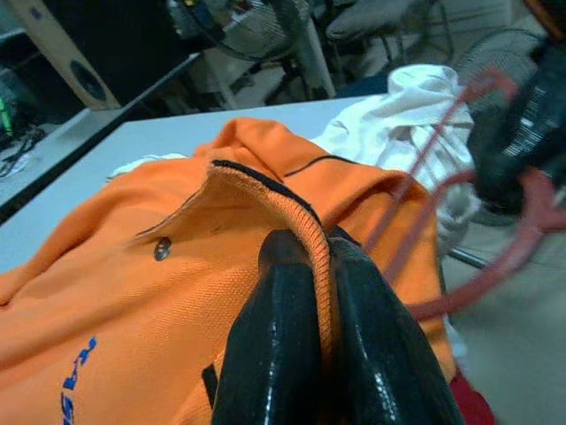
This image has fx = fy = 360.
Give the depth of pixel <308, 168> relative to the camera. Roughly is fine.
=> 28 centimetres
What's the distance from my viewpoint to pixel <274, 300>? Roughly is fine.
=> 6 centimetres
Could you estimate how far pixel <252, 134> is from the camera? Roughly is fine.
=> 33 centimetres
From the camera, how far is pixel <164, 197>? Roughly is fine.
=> 31 centimetres
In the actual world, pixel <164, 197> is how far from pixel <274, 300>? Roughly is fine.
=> 27 centimetres
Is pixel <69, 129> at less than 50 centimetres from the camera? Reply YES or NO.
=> NO
